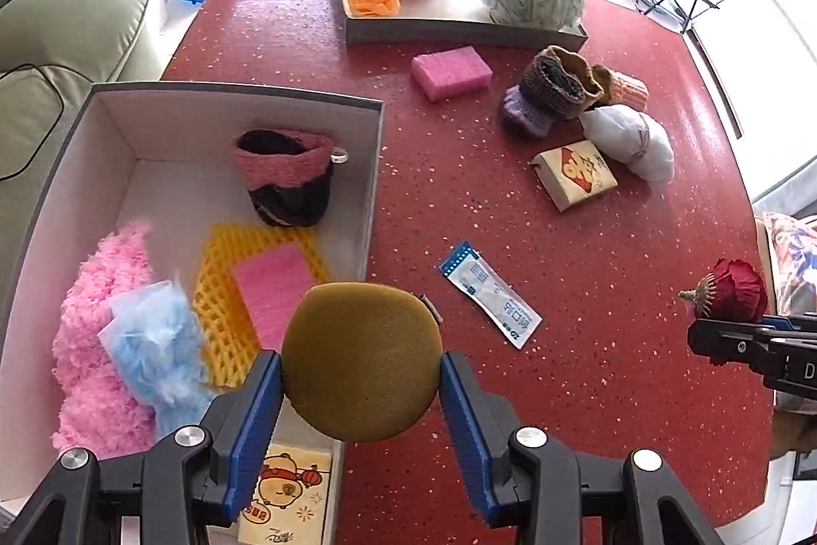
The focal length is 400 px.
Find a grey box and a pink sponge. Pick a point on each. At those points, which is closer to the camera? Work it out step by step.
Grey box: at (51, 215), depth ≈ 19.9 cm
Pink sponge: at (268, 286), depth ≈ 24.0 cm
Compare the depths: 19.9 < 24.0
Answer: grey box
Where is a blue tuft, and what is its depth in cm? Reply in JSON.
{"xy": [156, 339], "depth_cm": 16.8}
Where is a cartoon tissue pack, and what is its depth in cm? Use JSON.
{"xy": [286, 502], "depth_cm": 21.3}
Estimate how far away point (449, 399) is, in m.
0.104
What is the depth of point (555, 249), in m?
0.312
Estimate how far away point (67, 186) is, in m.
0.211
